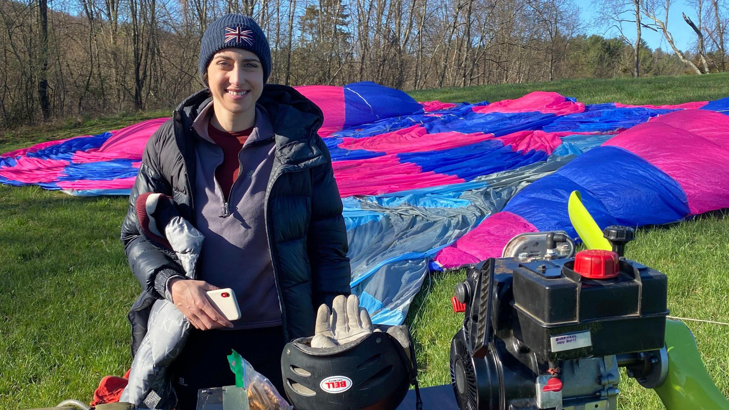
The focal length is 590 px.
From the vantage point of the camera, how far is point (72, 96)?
14.5m

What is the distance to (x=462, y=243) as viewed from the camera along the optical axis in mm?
4070

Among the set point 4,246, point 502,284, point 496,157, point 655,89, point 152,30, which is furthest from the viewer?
point 152,30

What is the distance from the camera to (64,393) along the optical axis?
2.84m

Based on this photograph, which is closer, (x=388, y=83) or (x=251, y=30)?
(x=251, y=30)

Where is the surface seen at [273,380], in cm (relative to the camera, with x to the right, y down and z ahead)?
(-31, 59, 200)

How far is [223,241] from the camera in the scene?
6.23 ft

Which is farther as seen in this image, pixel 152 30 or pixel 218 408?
pixel 152 30

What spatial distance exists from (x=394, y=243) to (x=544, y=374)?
331 cm

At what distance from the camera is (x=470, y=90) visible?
13617mm

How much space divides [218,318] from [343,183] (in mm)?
4157

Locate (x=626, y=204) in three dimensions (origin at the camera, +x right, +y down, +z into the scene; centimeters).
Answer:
(184, -1, 417)

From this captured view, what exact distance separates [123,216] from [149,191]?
416 cm

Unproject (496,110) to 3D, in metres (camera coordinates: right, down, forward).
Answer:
(2.04, -1.47, 9.21)

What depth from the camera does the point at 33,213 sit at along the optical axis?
19.1 ft

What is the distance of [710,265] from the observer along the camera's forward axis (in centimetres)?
356

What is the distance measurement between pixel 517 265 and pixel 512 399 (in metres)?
0.24

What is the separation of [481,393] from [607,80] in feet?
46.0

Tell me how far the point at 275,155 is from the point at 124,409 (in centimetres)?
91

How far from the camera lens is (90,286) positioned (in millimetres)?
4082

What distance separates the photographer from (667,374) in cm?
108

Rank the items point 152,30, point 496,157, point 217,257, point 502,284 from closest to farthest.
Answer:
point 502,284 < point 217,257 < point 496,157 < point 152,30

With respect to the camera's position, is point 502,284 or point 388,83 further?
point 388,83
